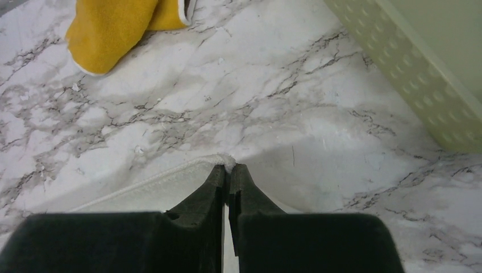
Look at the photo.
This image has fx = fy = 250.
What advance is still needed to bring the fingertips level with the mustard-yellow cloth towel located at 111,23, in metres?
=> 0.167m
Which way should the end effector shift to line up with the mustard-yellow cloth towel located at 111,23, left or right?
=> left
